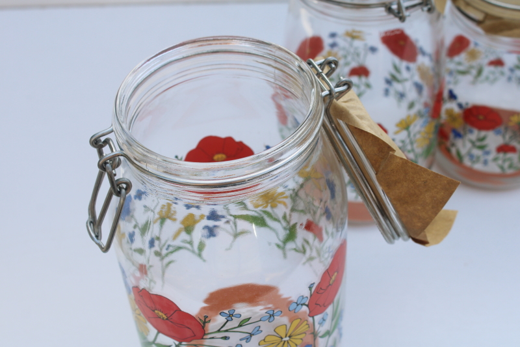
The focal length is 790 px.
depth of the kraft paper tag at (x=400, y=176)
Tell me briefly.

From the viewpoint of this photo, the kraft paper tag at (x=400, y=176) is 401 mm away.

